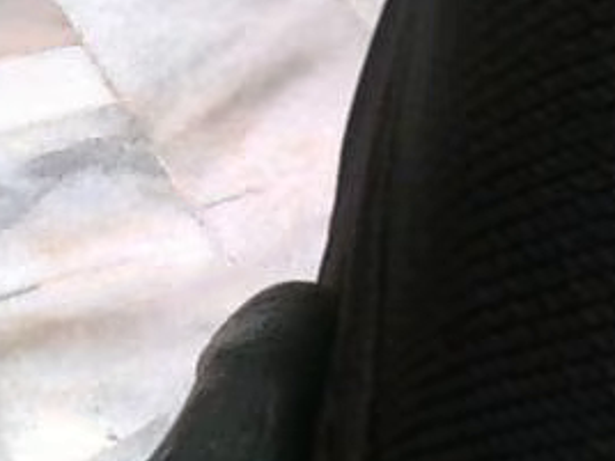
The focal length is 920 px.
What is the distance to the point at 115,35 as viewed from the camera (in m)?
1.17

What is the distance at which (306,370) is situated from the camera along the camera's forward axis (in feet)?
0.25

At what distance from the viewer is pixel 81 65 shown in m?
1.14

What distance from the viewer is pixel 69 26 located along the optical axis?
3.879ft

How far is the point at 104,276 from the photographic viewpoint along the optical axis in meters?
0.97

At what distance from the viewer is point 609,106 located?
0.175 ft

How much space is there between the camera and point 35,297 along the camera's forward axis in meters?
0.95

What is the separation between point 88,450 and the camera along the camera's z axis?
86.1 cm

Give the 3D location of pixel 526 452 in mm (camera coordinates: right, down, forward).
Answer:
(13, 13, 53)

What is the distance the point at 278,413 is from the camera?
2.72 inches

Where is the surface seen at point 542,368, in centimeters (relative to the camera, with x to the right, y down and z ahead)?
(1.4, 0.8, 5.3)

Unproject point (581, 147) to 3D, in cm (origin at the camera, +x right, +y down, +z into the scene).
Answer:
(1.6, -0.5, 5.4)
